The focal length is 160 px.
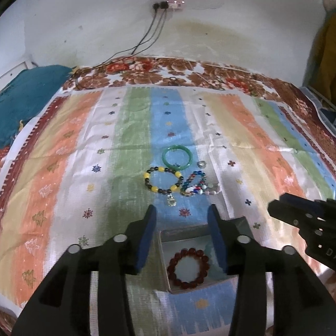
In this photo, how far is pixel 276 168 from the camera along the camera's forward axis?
0.388m

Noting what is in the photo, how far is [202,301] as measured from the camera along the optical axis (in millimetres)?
181

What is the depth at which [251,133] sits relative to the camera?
48.4 centimetres

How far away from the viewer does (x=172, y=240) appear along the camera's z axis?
0.816 ft

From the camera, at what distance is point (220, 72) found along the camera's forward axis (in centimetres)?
77.4

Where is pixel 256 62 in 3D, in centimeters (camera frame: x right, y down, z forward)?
(58.6, -73.7, 78.5)

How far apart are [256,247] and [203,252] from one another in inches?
8.14

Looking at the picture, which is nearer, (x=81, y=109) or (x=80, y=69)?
(x=81, y=109)

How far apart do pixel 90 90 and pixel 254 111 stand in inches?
29.81

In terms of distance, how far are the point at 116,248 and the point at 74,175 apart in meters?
0.319

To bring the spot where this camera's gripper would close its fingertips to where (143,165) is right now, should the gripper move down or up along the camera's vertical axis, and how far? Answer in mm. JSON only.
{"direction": "up", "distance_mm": 43}

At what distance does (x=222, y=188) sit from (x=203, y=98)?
1.439 feet

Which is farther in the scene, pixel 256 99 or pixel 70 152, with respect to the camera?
pixel 256 99

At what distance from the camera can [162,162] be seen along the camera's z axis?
0.377 m

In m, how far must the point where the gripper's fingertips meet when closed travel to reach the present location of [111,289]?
0.091

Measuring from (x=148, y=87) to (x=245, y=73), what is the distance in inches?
26.60

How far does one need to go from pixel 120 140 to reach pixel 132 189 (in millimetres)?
162

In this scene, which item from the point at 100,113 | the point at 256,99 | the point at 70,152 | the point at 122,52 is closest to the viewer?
the point at 70,152

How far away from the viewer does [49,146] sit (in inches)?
15.08

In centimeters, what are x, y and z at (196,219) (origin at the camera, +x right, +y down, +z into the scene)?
(5.4, 9.8, 28.7)

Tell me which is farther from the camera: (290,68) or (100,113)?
(290,68)

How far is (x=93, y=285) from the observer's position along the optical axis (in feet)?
0.595

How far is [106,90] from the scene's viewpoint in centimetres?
61.5

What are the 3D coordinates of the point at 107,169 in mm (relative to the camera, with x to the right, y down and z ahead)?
(-139, 3, 349)

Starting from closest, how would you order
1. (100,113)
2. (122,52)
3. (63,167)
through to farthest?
(63,167) < (100,113) < (122,52)

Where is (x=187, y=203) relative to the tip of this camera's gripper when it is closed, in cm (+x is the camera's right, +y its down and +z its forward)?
(2.8, 3.4, 18.1)

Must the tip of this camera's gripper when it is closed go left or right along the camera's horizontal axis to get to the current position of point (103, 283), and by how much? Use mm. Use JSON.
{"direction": "left", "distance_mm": 39}
